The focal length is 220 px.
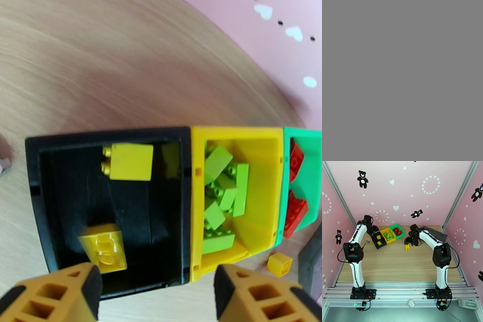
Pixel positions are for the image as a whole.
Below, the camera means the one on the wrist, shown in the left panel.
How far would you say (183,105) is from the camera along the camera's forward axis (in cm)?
25.1

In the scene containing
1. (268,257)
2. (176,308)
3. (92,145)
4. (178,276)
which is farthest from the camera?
(268,257)

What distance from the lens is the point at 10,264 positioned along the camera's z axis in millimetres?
187

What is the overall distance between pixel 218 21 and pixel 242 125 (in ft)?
0.50

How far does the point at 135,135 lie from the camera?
15.2 cm

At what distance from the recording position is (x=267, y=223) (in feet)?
0.77

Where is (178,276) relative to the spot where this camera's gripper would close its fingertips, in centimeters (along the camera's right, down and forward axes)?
(1.7, 5.5, 9.4)

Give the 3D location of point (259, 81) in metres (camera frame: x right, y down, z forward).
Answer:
(0.151, -0.121, 0.298)

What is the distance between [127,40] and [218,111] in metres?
0.14

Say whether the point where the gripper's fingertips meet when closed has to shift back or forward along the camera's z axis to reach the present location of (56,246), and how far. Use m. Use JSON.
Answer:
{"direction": "forward", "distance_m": 0.055}

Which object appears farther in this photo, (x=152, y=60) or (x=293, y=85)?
(x=293, y=85)

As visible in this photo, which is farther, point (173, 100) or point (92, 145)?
point (173, 100)

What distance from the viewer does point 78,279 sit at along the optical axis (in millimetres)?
71

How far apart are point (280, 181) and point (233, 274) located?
17.9 cm

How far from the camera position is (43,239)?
0.13m

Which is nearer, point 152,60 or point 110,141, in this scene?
point 110,141

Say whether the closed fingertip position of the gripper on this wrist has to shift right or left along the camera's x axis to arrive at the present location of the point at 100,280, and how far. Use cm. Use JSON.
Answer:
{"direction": "left", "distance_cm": 2.8}

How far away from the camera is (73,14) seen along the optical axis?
0.614 feet

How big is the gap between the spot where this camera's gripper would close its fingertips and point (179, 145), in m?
0.10

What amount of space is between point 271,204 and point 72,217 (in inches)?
8.61

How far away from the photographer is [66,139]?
133 mm

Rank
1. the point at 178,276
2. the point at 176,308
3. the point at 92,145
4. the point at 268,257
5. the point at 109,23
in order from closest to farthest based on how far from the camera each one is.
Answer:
the point at 92,145 < the point at 178,276 < the point at 109,23 < the point at 176,308 < the point at 268,257

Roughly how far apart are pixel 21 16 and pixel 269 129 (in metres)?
0.30

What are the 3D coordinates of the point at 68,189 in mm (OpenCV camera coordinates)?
(-93, 28, 209)

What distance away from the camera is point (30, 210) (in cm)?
19.6

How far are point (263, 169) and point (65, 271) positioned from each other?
22.8 cm

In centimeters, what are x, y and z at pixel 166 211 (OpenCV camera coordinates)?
(0.6, 4.6, 19.9)
